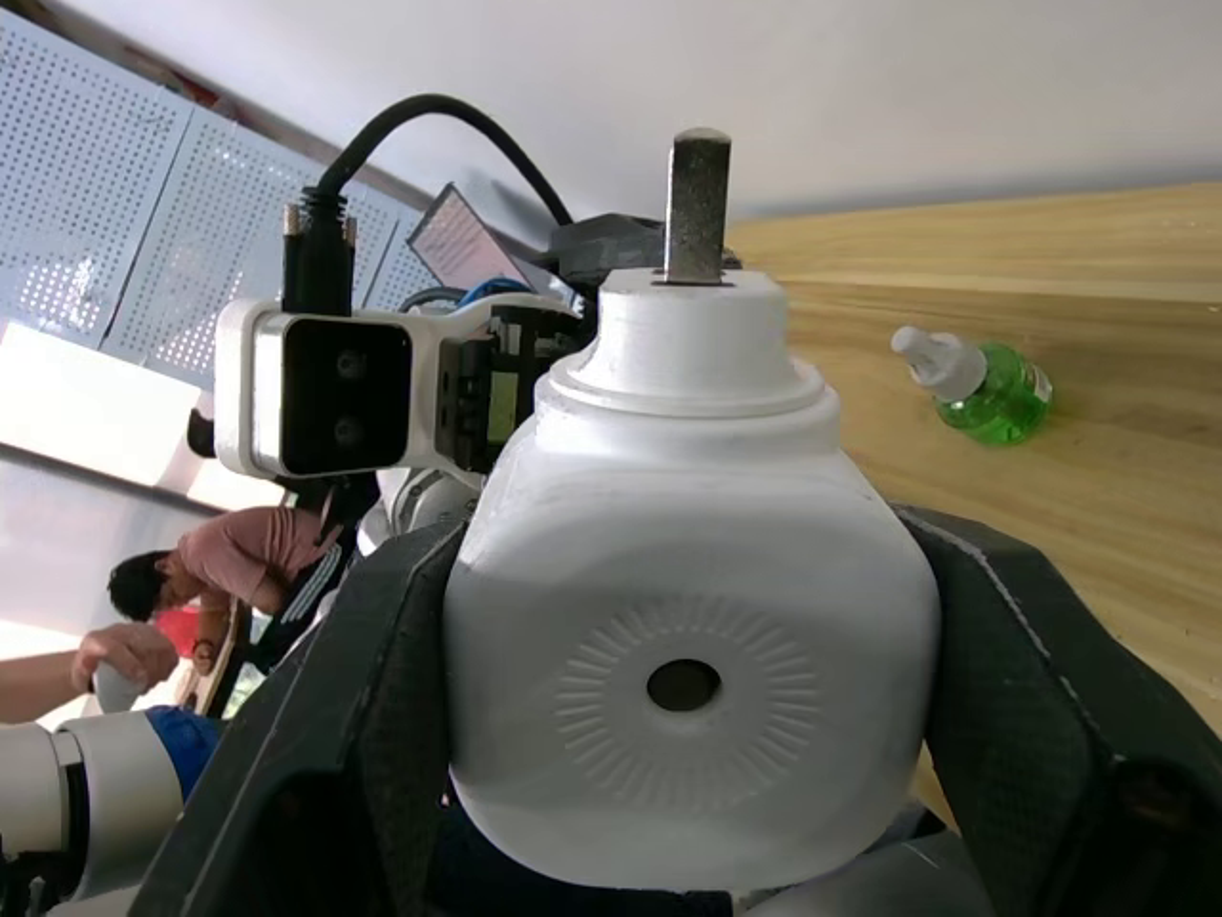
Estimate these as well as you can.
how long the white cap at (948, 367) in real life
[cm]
About 4.6 cm.
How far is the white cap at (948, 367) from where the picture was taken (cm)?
That's 32.9 cm.
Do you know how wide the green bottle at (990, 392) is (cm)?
That'd be about 4.0 cm.
